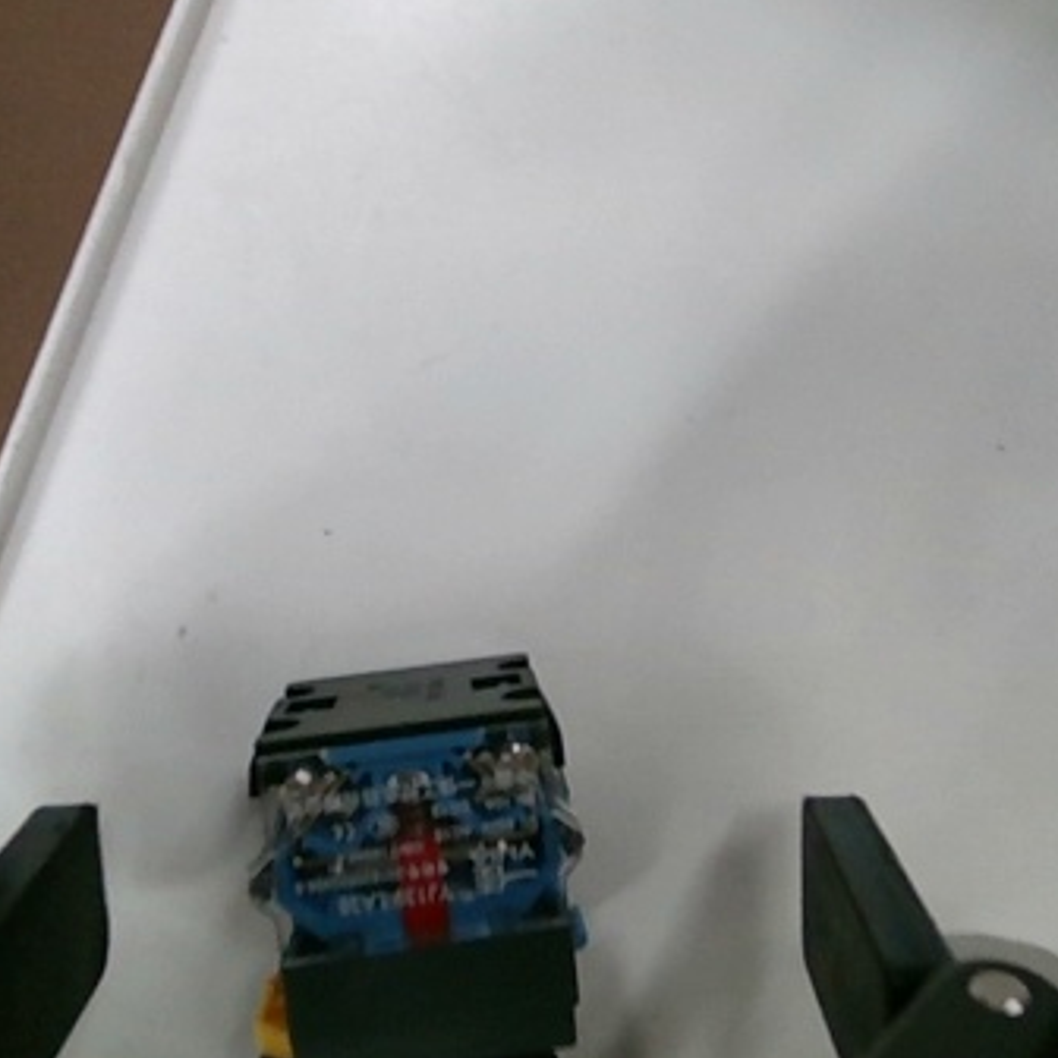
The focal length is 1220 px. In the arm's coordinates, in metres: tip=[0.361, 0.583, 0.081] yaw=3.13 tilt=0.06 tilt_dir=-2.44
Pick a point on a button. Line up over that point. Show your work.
Button: pixel (417, 870)
Spot straight below the gripper: (453, 829)
Gap right in the image: about -0.003 m
Gap up in the image: about 0.009 m (as if seen from straight overhead; perspective puts the point's pixel below the landing spot)
Image right, in the arm's axes = (cos(yaw), sin(yaw)) = (cos(3.13), sin(3.13)) = (-1.000, 0.012)
Image up, in the arm's axes = (-sin(yaw), cos(yaw)) = (-0.012, -1.000)
Move = gap right * image right + gap up * image up = -0.003 * (-1.000, 0.012) + 0.009 * (-0.012, -1.000) = (0.003, -0.009) m
Goal = tip + move = (0.361, 0.583) + (0.003, -0.009) = (0.364, 0.574) m
Length of the move = sqrt(0.003^2 + (-0.009)^2) = 0.009 m
Lined up already (within 0.02 m)? 0.009 < 0.02, so yes
